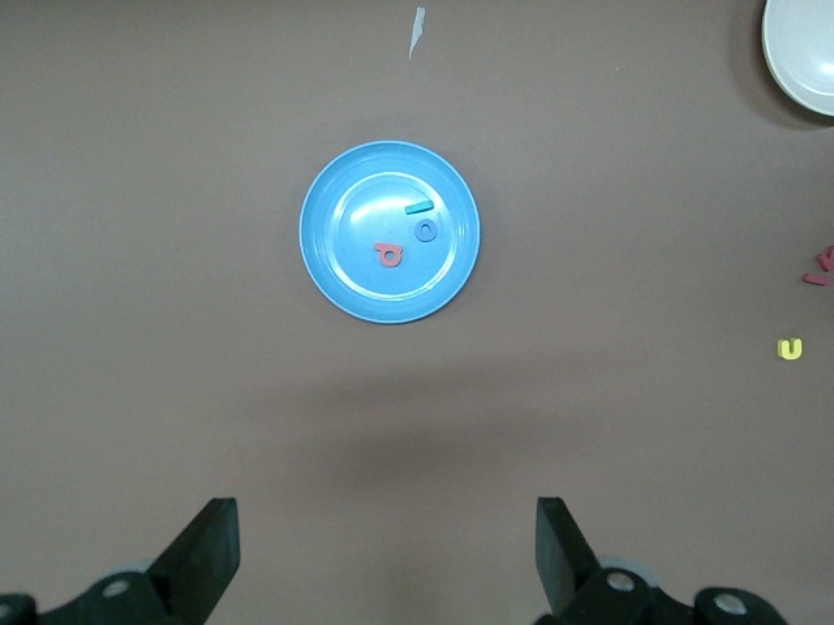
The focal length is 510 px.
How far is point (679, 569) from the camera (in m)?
0.623
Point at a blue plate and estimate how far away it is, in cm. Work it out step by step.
Position in the image: (388, 228)
Edges: (389, 141), (389, 322)
Span in pixels = 322 - 141 = 181 px
True span ~ 19.7 cm
Distance from the camera = focal length * true span / span in pixels = 510 * 19.7 / 181 = 55.5 cm
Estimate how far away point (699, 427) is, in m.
0.602
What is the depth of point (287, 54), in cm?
55.2
